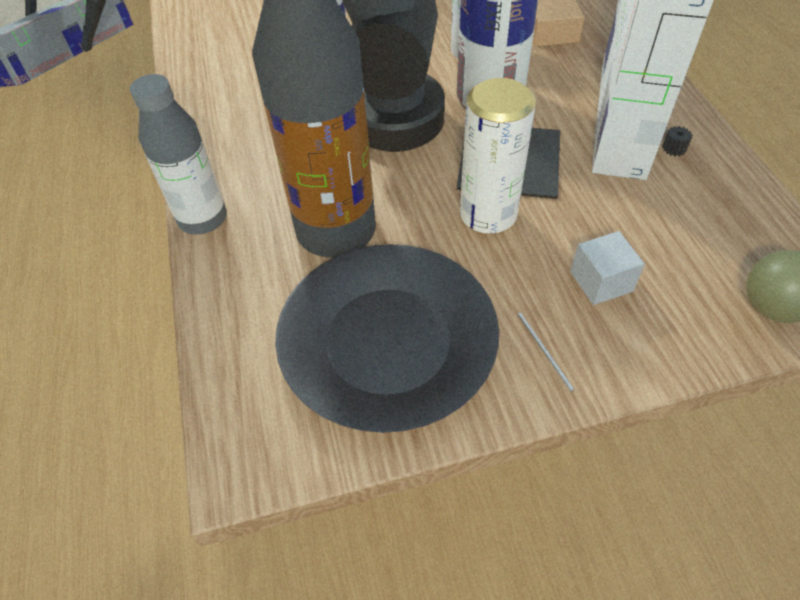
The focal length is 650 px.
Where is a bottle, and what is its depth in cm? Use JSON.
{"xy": [177, 157], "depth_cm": 53.3}
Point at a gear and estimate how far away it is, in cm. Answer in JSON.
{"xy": [677, 141], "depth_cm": 63.4}
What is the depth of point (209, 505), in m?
0.454
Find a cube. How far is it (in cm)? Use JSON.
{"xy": [606, 267], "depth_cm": 51.8}
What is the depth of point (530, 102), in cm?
49.5
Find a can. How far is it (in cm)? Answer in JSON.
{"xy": [495, 153], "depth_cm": 51.3}
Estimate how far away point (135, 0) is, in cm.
230.6
